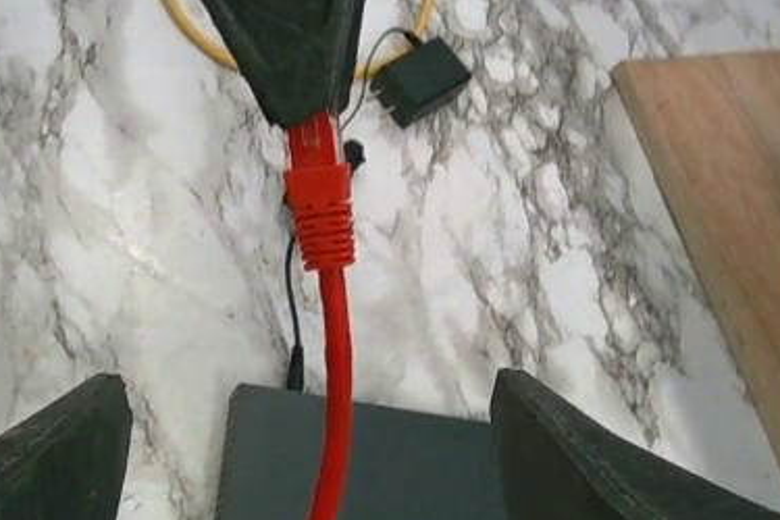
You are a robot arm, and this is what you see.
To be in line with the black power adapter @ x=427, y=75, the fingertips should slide 5.8 cm to the right.
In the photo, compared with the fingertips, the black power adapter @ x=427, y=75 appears higher.
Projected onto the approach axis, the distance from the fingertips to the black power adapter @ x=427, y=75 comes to 32.1 cm.
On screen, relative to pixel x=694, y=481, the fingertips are higher.
